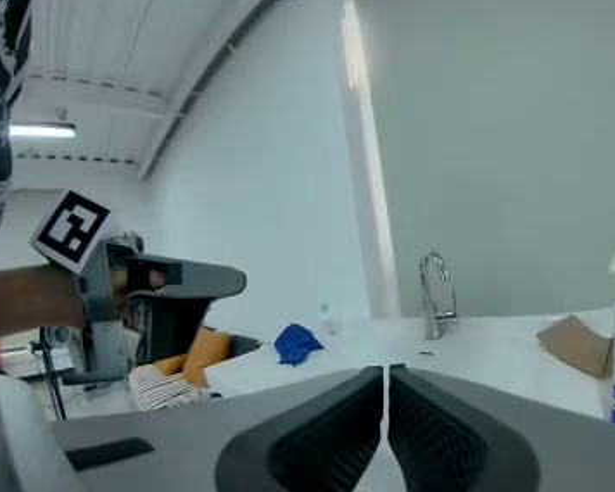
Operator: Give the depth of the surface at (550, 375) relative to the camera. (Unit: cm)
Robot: 31.2 cm.
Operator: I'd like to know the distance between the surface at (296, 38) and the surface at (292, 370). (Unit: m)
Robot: 1.554 m.
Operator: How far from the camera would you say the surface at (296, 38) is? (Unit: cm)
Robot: 121.8 cm.
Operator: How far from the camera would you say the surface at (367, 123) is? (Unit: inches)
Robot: 41.4 in.
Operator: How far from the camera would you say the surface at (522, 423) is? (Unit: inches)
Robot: 1.9 in.
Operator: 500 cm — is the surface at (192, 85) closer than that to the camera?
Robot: Yes.
